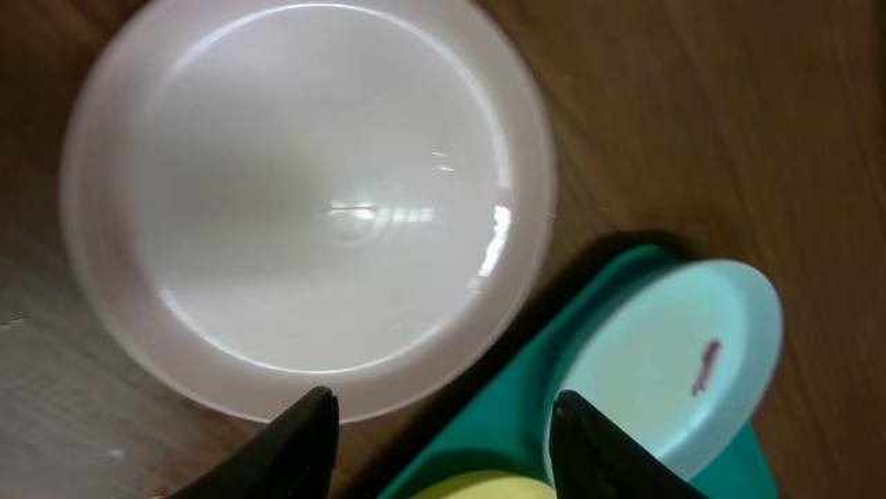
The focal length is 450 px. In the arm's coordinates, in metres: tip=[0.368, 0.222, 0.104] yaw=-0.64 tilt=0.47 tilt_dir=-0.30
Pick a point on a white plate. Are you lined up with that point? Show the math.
White plate: pixel (309, 189)
Going straight down, the gripper lands at: (330, 257)
Error right in the picture ≈ -0.006 m
Error up in the picture ≈ 0.029 m
Picture right, in the arm's axes = (cos(yaw), sin(yaw)) = (cos(-0.64), sin(-0.64)) = (0.802, -0.597)
Picture up, in the arm's axes = (-sin(yaw), cos(yaw)) = (0.597, 0.802)
Move = error right × picture right + error up × picture up = -0.006 × (0.802, -0.597) + 0.029 × (0.597, 0.802) = (0.013, 0.027) m
Target = tip + move = (0.368, 0.222) + (0.013, 0.027) = (0.381, 0.249) m
Length of the move = √(0.013² + 0.027²) = 0.030 m
Lined up (within 0.02 m)? 0.030 ≥ 0.02, so no
